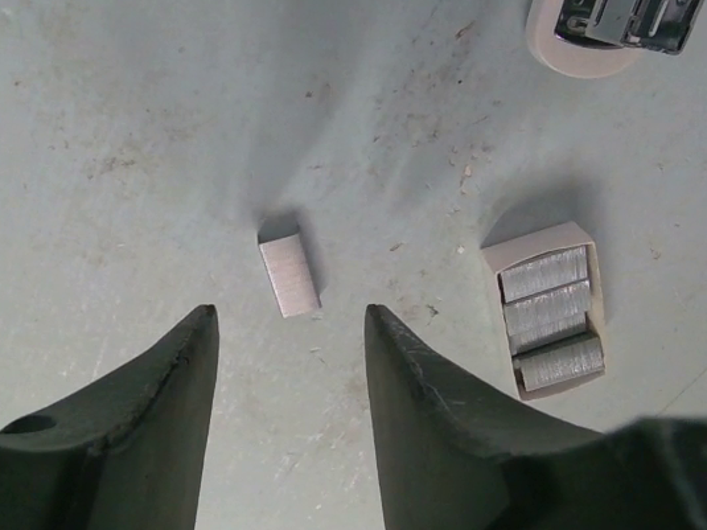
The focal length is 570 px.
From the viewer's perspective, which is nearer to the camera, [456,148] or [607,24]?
[607,24]

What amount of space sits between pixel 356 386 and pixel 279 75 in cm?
10.8

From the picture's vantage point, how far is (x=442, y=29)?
143 mm

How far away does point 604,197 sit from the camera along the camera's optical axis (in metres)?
0.177

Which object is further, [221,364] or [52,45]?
[221,364]

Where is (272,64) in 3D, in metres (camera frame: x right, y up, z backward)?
(-0.020, 0.050, -0.139)

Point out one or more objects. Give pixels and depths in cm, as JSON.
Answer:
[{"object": "staples", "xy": [290, 272], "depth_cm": 16.6}, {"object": "staple tray", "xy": [549, 311], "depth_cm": 17.9}]

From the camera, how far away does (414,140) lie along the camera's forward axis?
0.157 meters

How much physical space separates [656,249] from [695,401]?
7.9 cm

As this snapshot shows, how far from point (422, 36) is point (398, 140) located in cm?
2.7

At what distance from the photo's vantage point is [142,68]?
5.27 inches

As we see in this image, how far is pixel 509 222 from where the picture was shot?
0.176 m

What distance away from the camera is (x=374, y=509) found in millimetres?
234

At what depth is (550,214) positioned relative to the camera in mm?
177

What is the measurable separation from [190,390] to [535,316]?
11.2 centimetres

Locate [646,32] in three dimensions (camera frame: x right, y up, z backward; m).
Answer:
(0.060, 0.048, -0.122)

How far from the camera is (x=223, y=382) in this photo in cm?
18.8

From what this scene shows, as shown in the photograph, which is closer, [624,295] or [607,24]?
[607,24]
